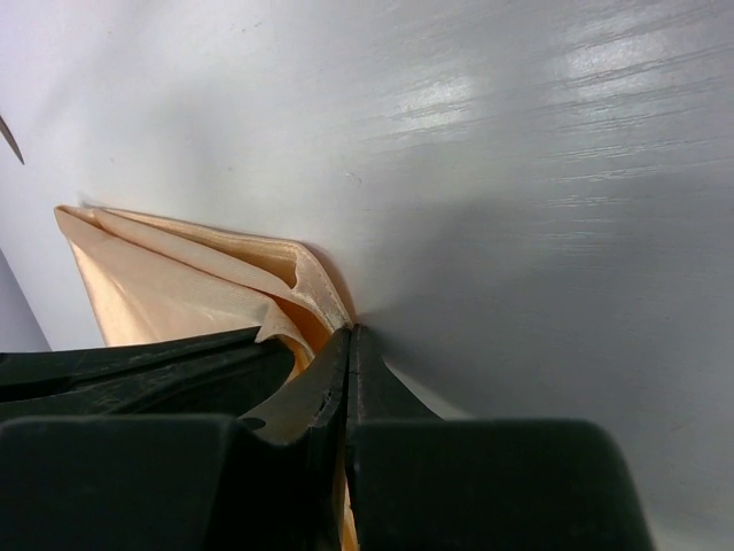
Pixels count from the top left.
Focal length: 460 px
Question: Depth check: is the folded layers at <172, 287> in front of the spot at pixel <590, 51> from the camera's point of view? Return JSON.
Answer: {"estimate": false}

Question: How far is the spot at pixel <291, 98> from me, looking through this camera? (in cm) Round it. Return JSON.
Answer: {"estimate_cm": 13}

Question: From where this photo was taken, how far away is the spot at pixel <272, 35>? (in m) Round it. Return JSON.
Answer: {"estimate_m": 0.12}

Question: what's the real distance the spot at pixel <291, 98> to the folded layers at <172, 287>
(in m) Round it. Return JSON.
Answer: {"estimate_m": 0.13}

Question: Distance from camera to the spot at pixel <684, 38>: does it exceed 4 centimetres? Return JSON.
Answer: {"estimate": true}

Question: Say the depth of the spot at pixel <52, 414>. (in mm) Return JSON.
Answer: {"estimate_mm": 102}

